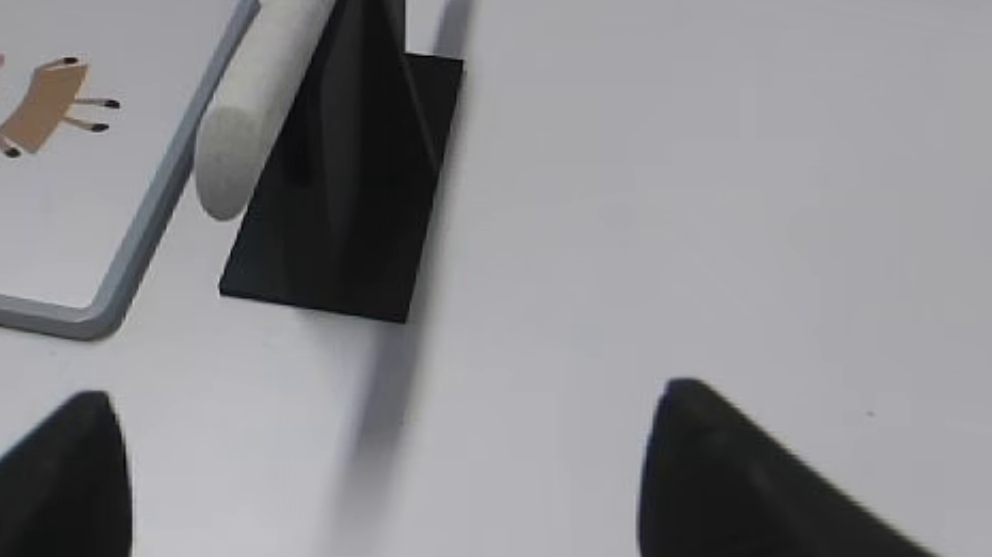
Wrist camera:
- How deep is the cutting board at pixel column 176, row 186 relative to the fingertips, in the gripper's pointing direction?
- 0.343 meters
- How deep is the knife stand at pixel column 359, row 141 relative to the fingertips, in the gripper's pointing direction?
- 0.304 meters
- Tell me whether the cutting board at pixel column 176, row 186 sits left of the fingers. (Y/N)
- Y
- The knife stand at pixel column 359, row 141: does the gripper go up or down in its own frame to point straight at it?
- down
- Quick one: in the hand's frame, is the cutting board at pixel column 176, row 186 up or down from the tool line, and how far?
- down: 0.095 meters
